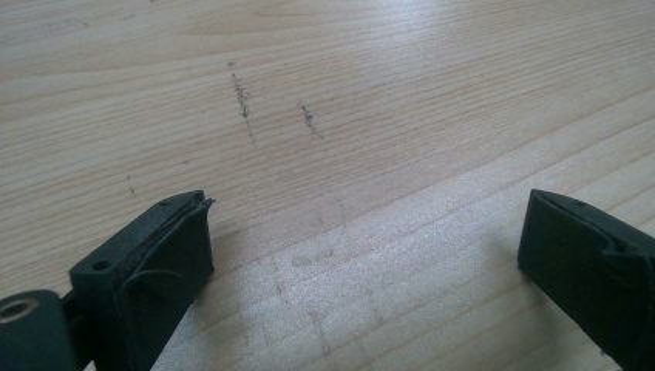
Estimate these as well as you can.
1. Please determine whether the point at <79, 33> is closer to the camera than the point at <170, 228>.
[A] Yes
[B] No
[B] No
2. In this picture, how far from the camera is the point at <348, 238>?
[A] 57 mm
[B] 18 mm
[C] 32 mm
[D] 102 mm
[D] 102 mm
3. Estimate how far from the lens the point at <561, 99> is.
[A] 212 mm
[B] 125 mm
[B] 125 mm
